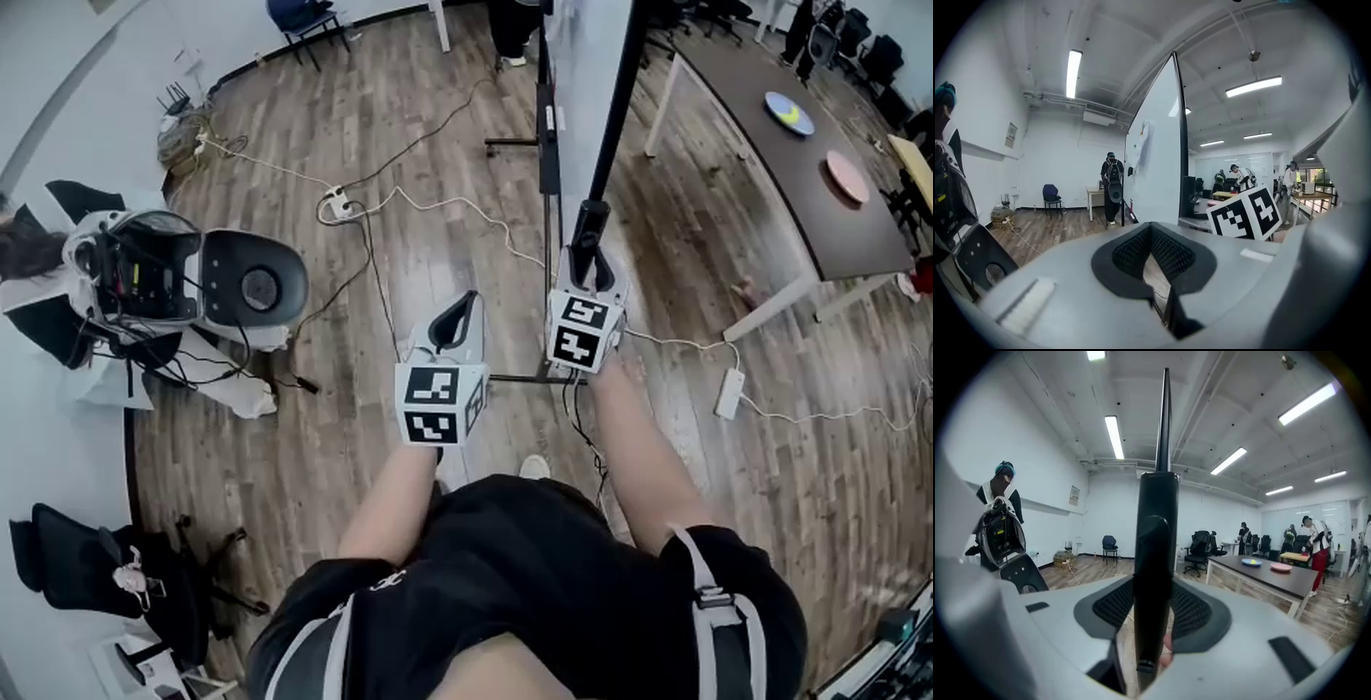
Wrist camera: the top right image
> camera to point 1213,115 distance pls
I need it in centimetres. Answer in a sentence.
Looking through the camera, point 1213,115 is about 336.9 cm away.
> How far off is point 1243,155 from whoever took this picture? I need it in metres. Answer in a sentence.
The estimated depth of point 1243,155 from the camera is 4.037 m.
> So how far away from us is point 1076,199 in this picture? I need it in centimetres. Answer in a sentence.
The camera is separated from point 1076,199 by 274.4 cm.
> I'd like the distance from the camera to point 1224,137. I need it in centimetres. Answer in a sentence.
Looking through the camera, point 1224,137 is about 480.8 cm away.
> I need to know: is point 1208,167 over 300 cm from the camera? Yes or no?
yes
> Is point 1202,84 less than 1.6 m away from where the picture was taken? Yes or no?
no
